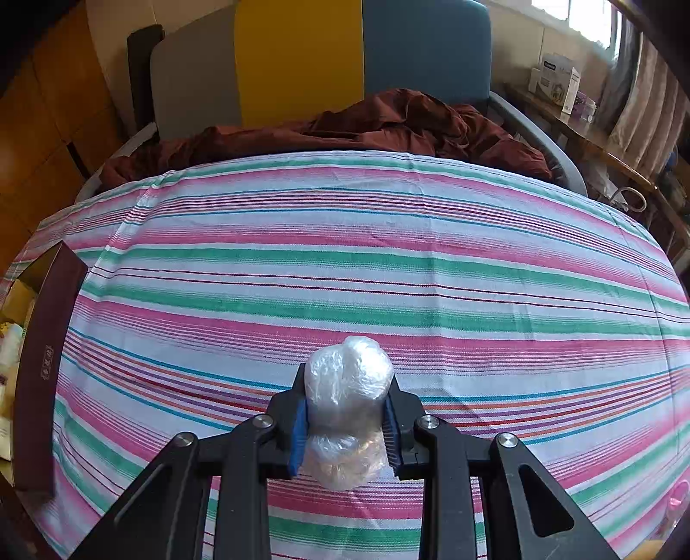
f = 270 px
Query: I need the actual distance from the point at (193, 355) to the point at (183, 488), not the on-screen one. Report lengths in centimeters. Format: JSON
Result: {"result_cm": 12.5}
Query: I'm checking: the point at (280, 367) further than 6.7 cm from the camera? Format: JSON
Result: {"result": true}
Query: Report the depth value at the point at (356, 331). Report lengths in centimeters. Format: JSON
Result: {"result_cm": 16.2}
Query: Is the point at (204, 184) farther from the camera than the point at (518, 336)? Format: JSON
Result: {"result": true}
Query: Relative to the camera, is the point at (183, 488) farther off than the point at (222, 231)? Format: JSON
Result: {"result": false}
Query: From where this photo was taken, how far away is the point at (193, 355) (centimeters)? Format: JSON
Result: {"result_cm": 15.5}
